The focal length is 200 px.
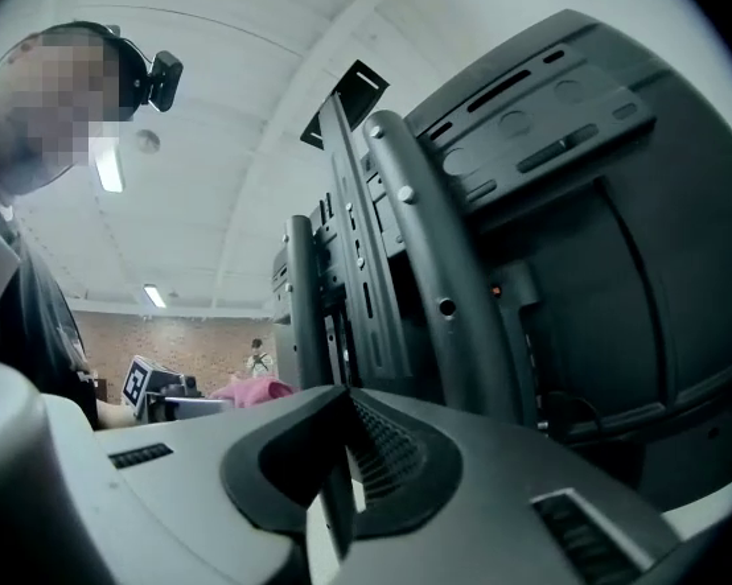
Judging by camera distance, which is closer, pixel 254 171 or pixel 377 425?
pixel 377 425

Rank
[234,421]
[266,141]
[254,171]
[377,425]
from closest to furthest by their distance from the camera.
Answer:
[234,421], [377,425], [266,141], [254,171]

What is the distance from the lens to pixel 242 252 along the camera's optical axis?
2.61 metres

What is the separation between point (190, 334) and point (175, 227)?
297.2 centimetres

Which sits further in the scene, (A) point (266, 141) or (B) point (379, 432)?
(A) point (266, 141)

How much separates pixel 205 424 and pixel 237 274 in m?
3.75

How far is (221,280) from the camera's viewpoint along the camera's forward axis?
3118 millimetres

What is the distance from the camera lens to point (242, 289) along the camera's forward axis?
368.2 cm

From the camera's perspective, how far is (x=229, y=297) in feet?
12.60

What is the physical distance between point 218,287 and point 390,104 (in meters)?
3.99

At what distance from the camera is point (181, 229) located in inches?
70.90

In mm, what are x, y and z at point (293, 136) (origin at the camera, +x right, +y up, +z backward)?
(-589, 1331, -1353)

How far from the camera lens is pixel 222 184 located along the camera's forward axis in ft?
5.00

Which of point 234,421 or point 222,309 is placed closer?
point 234,421

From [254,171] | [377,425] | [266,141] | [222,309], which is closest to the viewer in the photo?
[377,425]

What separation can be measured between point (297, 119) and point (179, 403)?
1884 mm

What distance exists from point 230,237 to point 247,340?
3.10 metres

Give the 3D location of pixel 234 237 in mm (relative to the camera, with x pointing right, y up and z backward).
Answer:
(-1750, 745, -2273)

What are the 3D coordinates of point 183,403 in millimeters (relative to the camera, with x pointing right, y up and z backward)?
(-189, -120, -143)

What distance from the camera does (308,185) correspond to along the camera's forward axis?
6.234ft

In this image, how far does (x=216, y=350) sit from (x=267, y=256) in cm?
285.7

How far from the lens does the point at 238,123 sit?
1.07m

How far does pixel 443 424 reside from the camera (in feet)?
0.23
